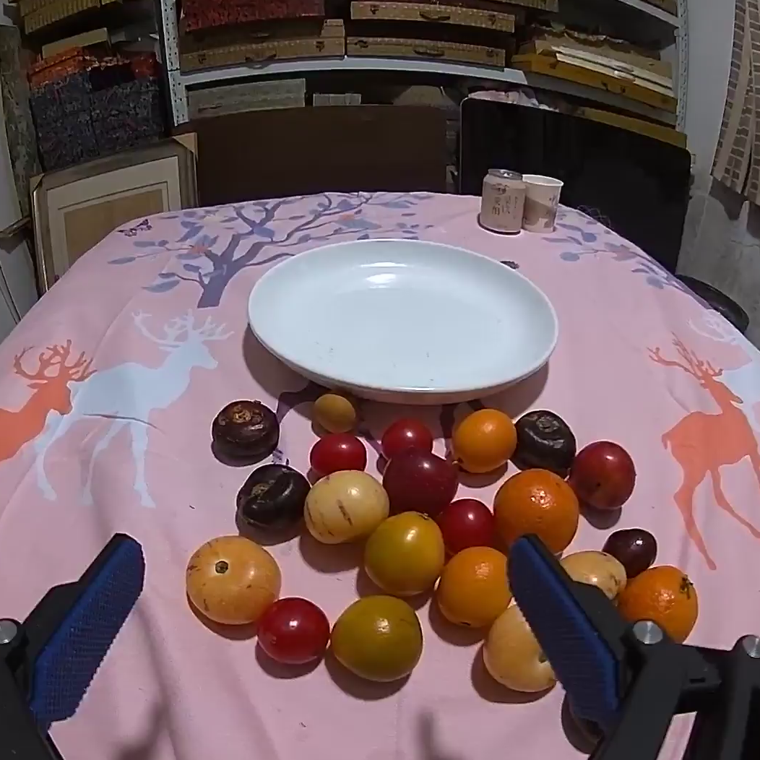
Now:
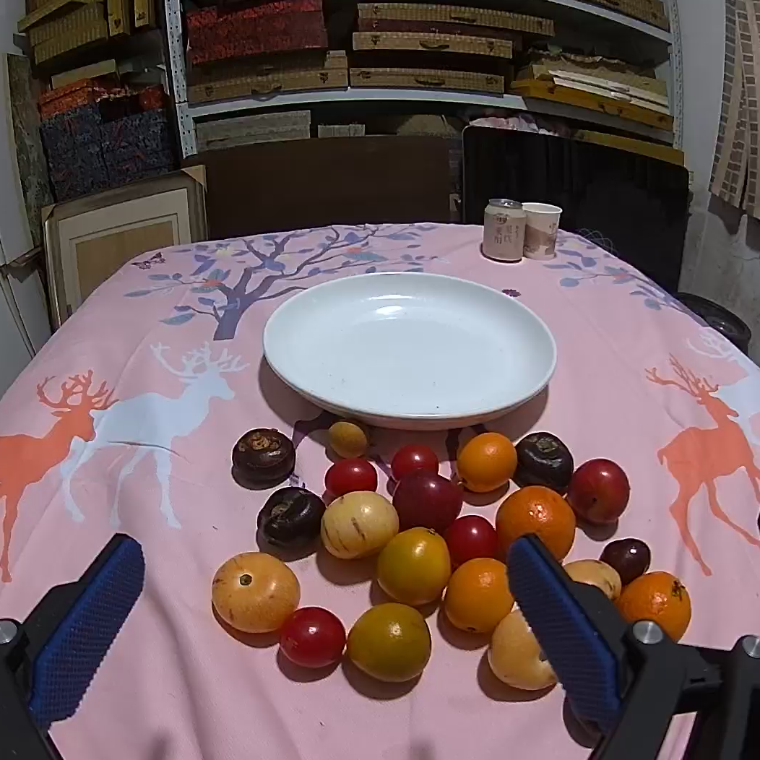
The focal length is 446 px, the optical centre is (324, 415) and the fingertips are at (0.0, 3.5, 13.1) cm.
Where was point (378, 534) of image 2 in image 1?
[366, 519]
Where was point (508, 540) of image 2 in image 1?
[507, 528]
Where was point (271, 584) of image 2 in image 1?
[249, 572]
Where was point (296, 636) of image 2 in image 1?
[275, 630]
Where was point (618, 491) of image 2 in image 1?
[623, 476]
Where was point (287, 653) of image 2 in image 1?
[266, 647]
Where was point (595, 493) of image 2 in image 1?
[599, 478]
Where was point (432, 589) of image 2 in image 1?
[424, 579]
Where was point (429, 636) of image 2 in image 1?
[419, 631]
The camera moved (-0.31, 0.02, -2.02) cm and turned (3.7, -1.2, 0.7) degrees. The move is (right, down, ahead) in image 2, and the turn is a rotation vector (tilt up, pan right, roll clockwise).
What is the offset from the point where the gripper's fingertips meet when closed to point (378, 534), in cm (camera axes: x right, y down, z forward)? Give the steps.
In image 1: (366, 519)
Lens distortion: too large to triangulate
Depth by eye: about 21.4 cm
Right of the camera: about 2.7 cm
Down from the camera: about 5.9 cm
Offset = (right, down, depth) - fingertips = (2.7, 5.9, 21.4) - (0.0, 3.5, 13.1) = (2.7, 2.4, 8.3) cm
Between the fingers? no
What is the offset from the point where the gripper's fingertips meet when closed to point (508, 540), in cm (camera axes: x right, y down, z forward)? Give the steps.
In image 1: (507, 528)
Lens distortion: too large to triangulate
Depth by eye: about 21.1 cm
Right of the camera: about 9.6 cm
Down from the camera: about 6.5 cm
Offset = (right, down, depth) - fingertips = (9.6, 6.5, 21.1) - (0.0, 3.5, 13.1) = (9.6, 3.0, 8.0) cm
Between the fingers? no
